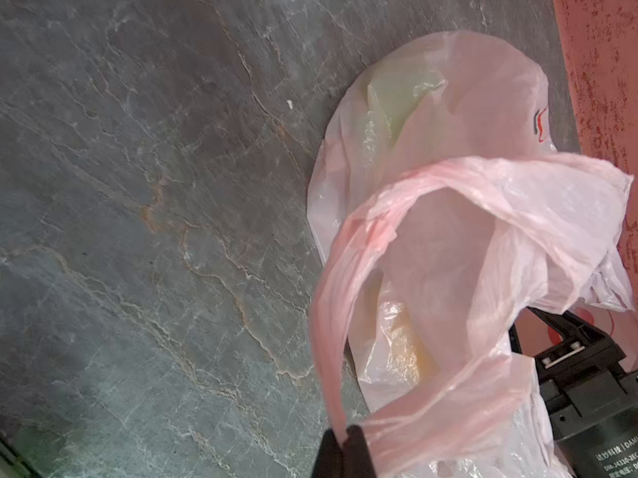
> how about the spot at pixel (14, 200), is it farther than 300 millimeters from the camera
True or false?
False
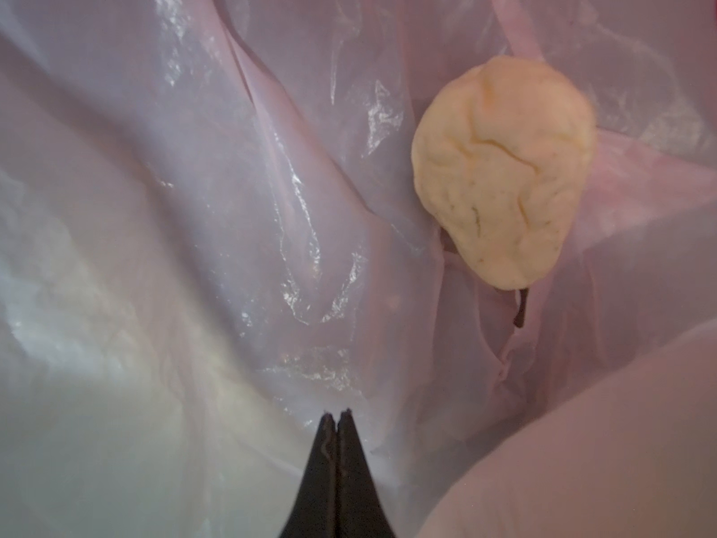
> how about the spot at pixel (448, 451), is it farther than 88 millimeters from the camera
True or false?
True
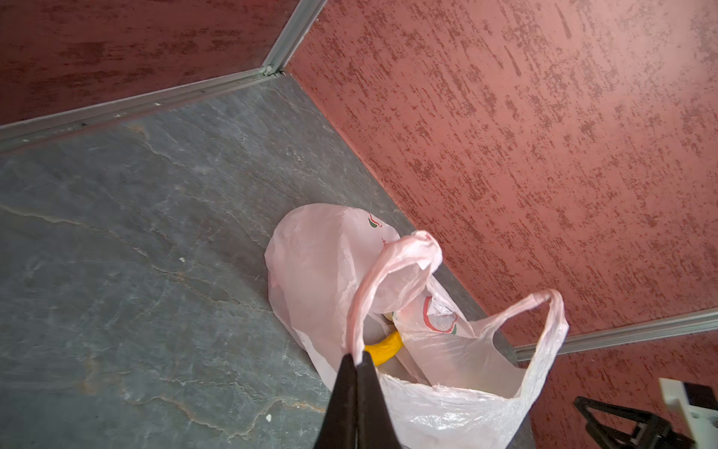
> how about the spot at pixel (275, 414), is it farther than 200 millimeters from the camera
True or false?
True
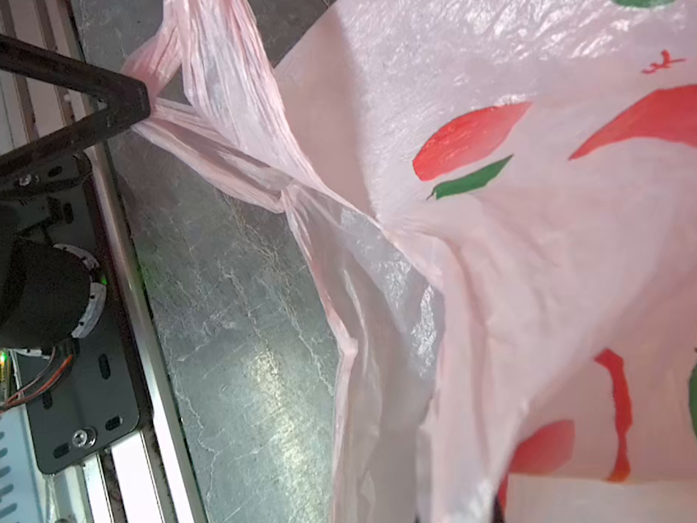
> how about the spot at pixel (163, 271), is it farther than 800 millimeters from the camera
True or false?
False
